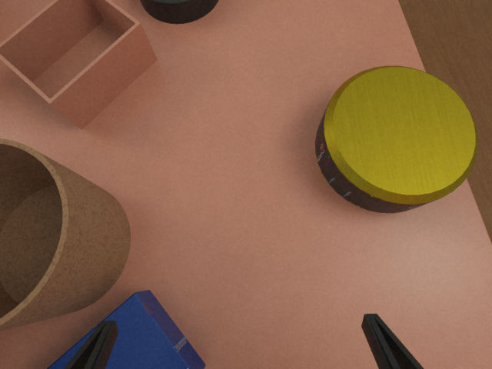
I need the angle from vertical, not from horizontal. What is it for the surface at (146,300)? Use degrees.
About 1 degree
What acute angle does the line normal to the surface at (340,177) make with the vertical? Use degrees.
About 89 degrees
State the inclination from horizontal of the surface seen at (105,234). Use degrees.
About 89 degrees
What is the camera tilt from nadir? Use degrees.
About 16 degrees
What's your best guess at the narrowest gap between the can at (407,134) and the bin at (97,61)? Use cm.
About 12.7 cm
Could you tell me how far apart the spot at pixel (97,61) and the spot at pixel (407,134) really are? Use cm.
About 18.5 cm
